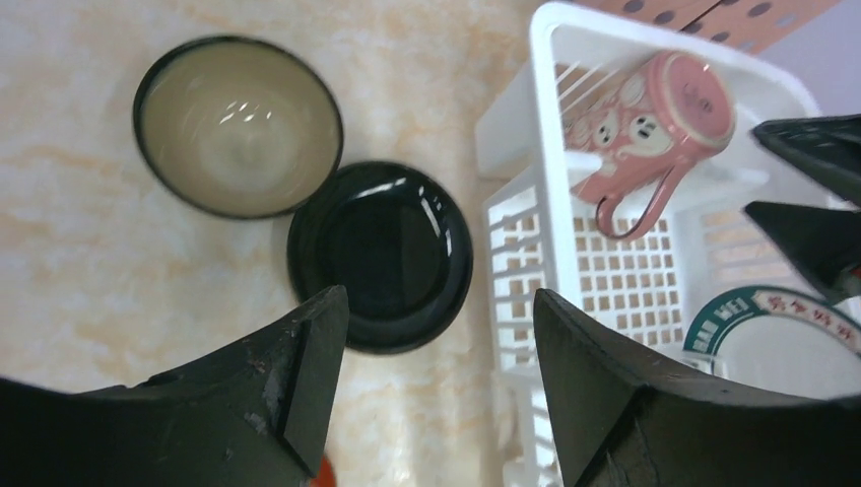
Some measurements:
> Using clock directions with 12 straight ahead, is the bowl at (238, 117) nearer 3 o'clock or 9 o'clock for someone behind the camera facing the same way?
9 o'clock
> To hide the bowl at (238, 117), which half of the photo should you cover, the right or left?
Left
